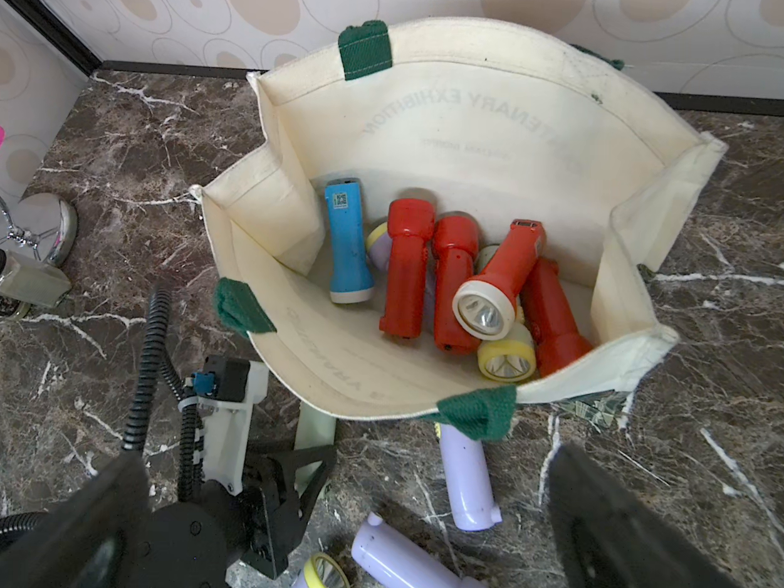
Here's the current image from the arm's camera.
Q1. how far to the red flashlight at (x=409, y=217) from the fingertips
A1. 12.2 inches

Q2. Quick check: fingertips to the bag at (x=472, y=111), along the approach axis, how far?
A2. 11.1 inches

Q3. Where does the bag sit, left or right, with respect to the gripper?
A3. Right

Q4. Euclidean distance, fingertips → the blue flashlight at (x=351, y=288)?
A4. 12.9 inches

Q5. Based on the wrist camera, what up or down move of the end effector aligns it with the bag?
A5. 0.7 inches up

